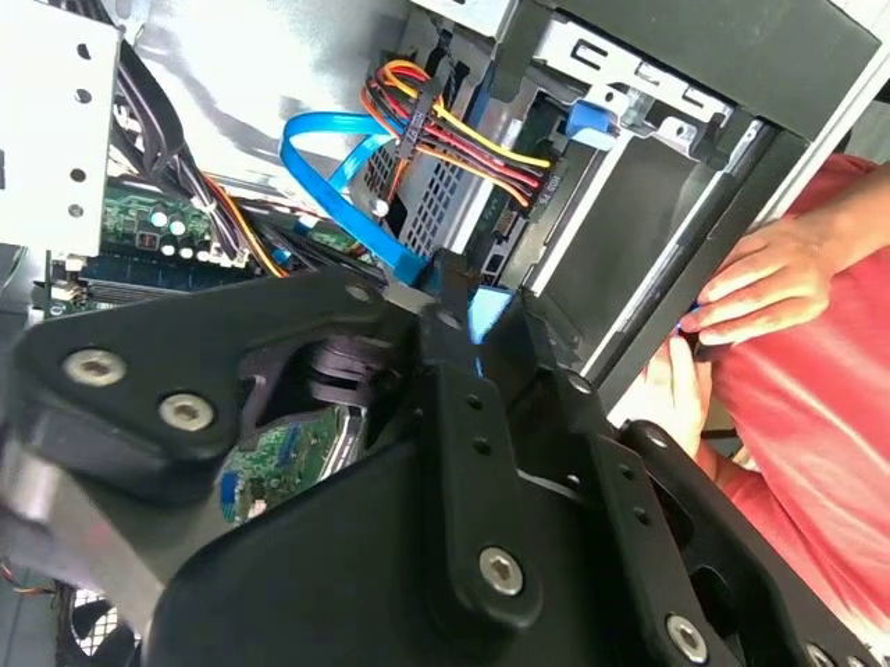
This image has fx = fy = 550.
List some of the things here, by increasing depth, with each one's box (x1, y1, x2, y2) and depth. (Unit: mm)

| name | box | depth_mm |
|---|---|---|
| multicolored power cable | [362, 60, 551, 206] | 178 |
| green motherboard | [102, 183, 211, 252] | 287 |
| green motherboard | [221, 409, 339, 522] | 420 |

